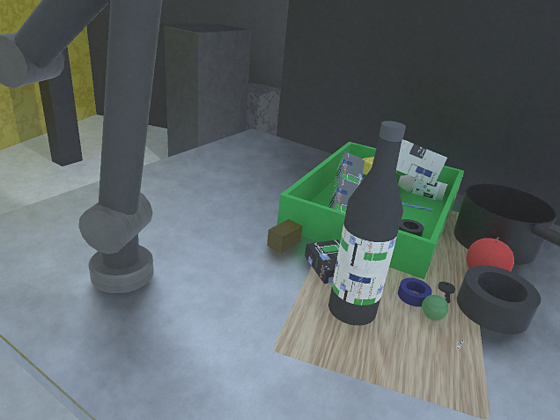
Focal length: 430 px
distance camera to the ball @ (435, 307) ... 657 millimetres.
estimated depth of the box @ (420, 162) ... 977 millimetres.
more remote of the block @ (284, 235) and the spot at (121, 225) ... The block @ (284, 235).
